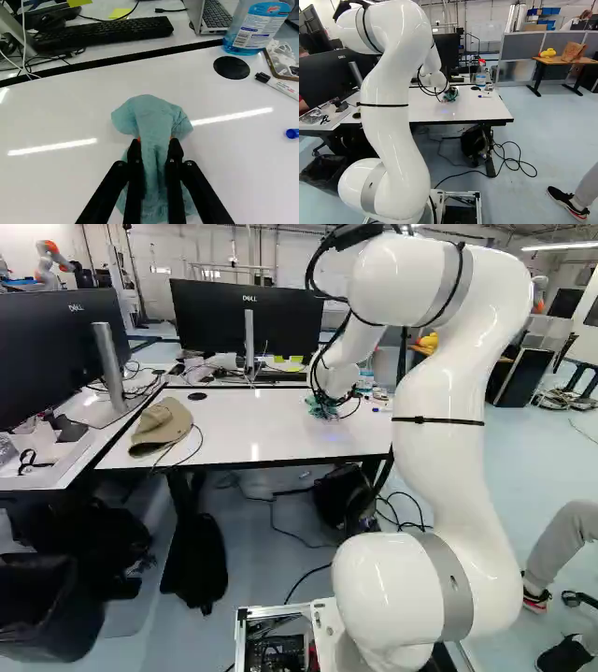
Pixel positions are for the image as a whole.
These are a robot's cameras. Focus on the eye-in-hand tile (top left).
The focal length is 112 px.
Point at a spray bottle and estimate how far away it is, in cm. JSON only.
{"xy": [259, 26], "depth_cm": 23.8}
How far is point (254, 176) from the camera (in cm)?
16.9
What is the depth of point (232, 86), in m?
0.257
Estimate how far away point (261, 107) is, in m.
0.226
